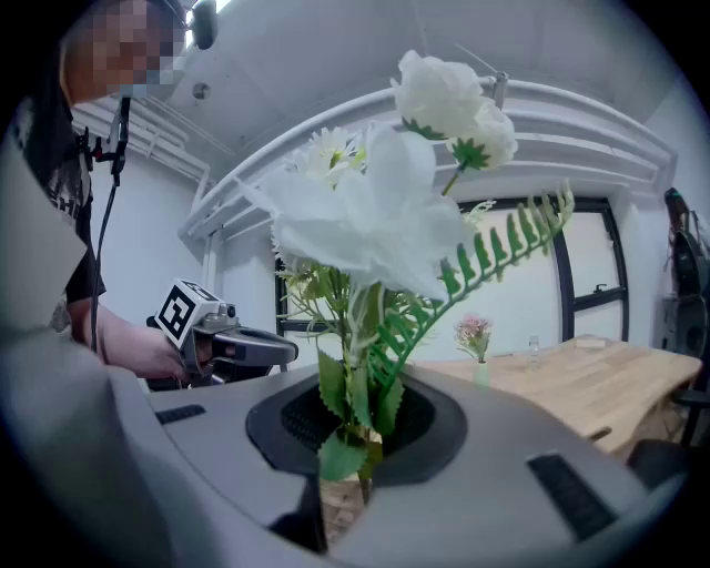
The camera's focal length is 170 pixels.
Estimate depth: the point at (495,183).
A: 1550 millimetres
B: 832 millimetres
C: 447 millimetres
B
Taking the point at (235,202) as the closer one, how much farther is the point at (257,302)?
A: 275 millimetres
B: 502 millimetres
A
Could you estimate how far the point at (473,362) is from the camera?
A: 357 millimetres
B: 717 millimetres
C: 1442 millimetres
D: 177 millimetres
B
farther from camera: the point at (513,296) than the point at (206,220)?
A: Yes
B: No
B
